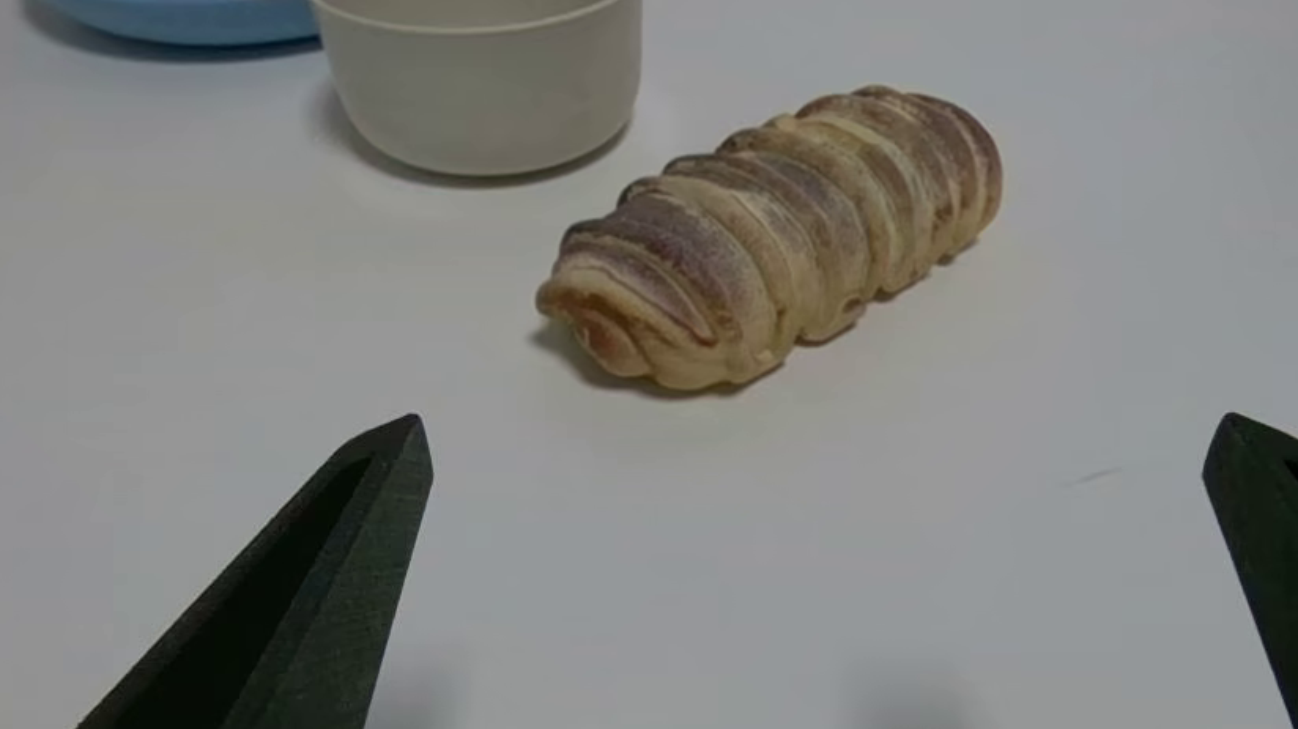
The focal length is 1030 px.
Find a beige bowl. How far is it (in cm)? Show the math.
Position in the image: (476, 73)
Opposite edges: (325, 47), (640, 47)
Span in pixels = 640 - 325 = 315 px
Actual span ≈ 10.1 cm
Distance = focal length * actual span / span in pixels = 1030 * 10.1 / 315 = 33.0 cm
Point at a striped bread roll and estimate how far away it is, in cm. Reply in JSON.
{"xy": [750, 246], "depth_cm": 26.0}
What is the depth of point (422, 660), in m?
0.21
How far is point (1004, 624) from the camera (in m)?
0.23
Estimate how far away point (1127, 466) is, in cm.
26.3
